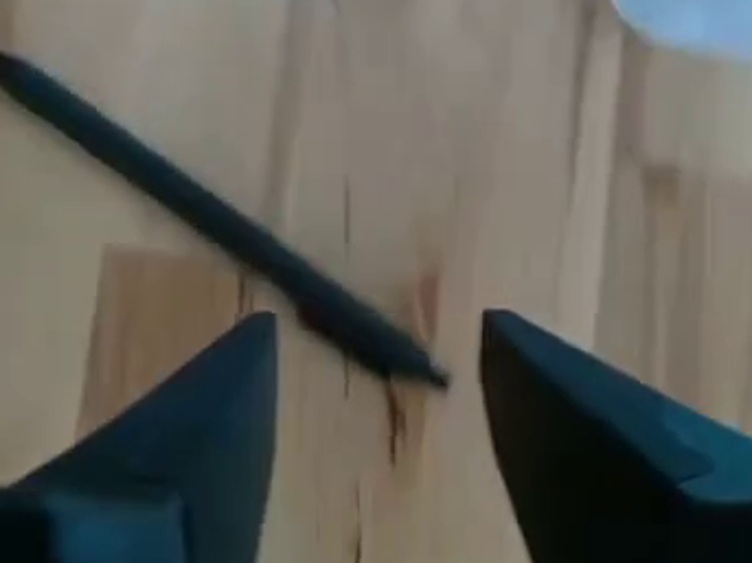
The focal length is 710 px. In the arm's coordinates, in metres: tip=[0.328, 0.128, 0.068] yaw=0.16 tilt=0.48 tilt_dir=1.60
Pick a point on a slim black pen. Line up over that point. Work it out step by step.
Slim black pen: at (209, 226)
Where the gripper would land: (341, 325)
Offset right in the picture ≈ -0.034 m
Offset up in the picture ≈ 0.025 m
Picture right, in the arm's axes = (cos(yaw), sin(yaw)) = (cos(0.16), sin(0.16)) = (0.987, 0.159)
Picture up, in the arm's axes = (-sin(yaw), cos(yaw)) = (-0.159, 0.987)
Move = offset right * picture right + offset up * picture up = -0.034 * (0.987, 0.159) + 0.025 * (-0.159, 0.987) = (-0.038, 0.019) m
Target = tip + move = (0.328, 0.128) + (-0.038, 0.019) = (0.290, 0.147) m
Length of the move = sqrt((-0.038)^2 + 0.019^2) = 0.042 m
Lined up before the move (within 0.02 m)? 0.042 >= 0.02, so no
